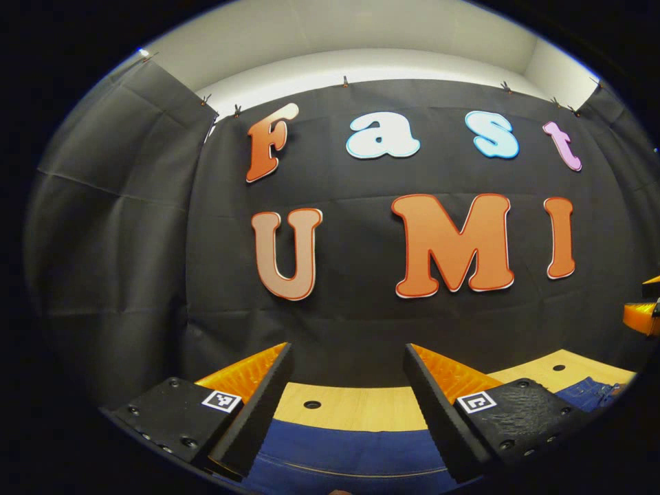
[request] From the camera's viewpoint, is point 234,325 closer in than point 368,350? (yes/no)
[reply] no
[request] What's the depth to point 510,372?
[reply] 19.2 inches
[request] distance from camera to point 334,350?
[reply] 25.4 inches
[request] Range to point 297,227?
[reply] 26.7 inches
[request] Tell me the distance between the camera and point 398,359.
[reply] 23.7 inches
